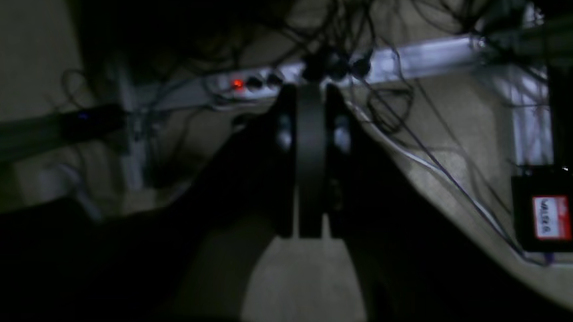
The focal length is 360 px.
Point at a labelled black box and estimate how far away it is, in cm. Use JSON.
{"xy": [550, 213], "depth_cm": 61.4}
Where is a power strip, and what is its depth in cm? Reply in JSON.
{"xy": [246, 86], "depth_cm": 68.5}
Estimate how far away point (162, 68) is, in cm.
80.1
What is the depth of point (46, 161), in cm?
88.9
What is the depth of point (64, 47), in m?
0.864
